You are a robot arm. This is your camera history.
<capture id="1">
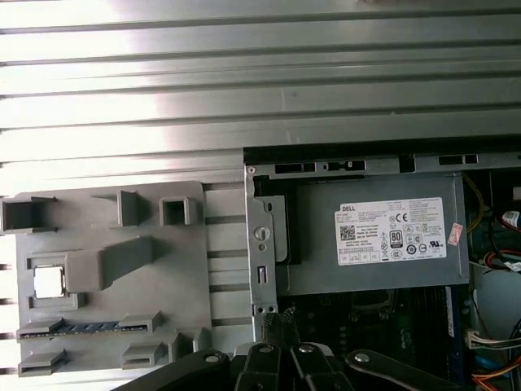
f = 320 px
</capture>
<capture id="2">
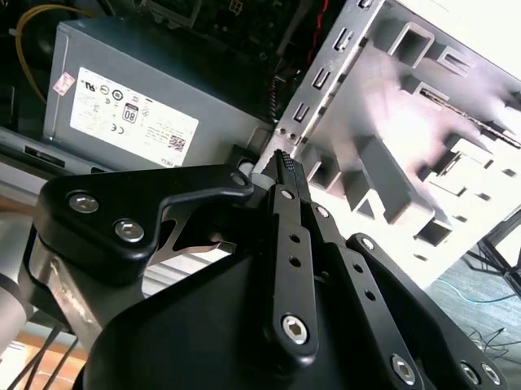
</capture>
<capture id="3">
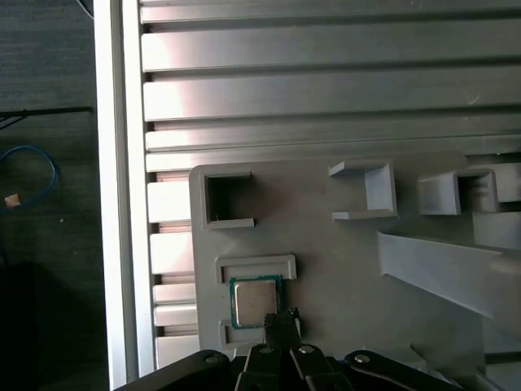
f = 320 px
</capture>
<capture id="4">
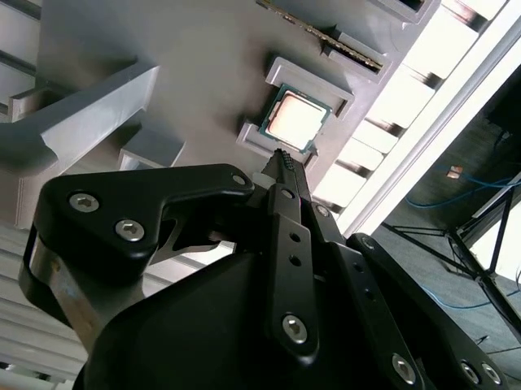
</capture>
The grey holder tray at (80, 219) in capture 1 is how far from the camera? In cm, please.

37.0 cm.

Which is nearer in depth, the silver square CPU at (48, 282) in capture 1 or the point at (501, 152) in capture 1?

The point at (501, 152) in capture 1.

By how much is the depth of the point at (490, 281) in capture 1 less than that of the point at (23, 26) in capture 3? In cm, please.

75.0 cm.

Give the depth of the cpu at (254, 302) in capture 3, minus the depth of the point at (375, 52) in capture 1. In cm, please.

-15.9 cm.

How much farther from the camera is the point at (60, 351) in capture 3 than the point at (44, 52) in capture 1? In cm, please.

68.5 cm.

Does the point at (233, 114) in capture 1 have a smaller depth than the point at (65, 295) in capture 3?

Yes.

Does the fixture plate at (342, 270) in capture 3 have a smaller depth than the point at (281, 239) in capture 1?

No.

